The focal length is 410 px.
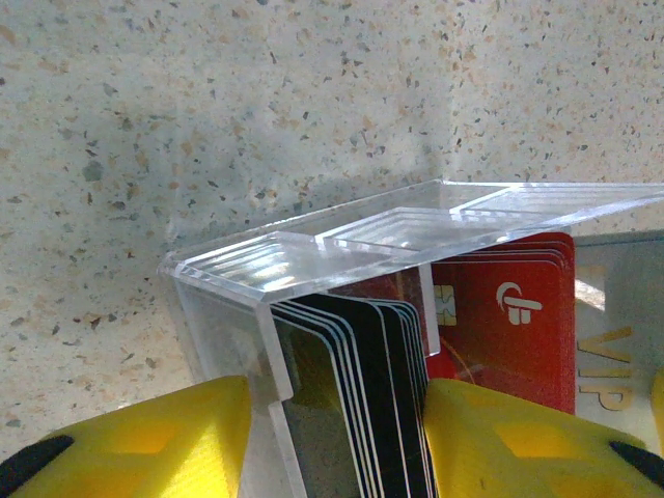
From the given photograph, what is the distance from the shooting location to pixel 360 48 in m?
0.120

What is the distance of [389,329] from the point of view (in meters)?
0.079

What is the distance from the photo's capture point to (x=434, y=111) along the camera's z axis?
0.134m

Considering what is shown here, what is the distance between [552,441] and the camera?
67 millimetres

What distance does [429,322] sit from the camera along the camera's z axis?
94 millimetres

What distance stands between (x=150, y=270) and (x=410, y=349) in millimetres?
72

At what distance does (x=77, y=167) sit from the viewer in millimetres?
98

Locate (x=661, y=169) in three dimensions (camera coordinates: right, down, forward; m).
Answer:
(0.156, -0.037, 0.189)

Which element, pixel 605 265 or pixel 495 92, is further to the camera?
pixel 495 92

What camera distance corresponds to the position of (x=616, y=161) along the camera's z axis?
175mm

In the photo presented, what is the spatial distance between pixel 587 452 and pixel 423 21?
122 mm

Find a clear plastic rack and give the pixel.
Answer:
(342, 233)

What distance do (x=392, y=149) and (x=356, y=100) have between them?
0.065 feet

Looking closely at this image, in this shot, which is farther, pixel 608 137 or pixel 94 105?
pixel 608 137

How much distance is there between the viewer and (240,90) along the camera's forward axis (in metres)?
0.109

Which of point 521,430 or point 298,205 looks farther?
point 298,205

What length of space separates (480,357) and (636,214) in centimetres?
14.8

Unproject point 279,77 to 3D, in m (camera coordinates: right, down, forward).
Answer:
(-0.015, -0.048, 0.112)
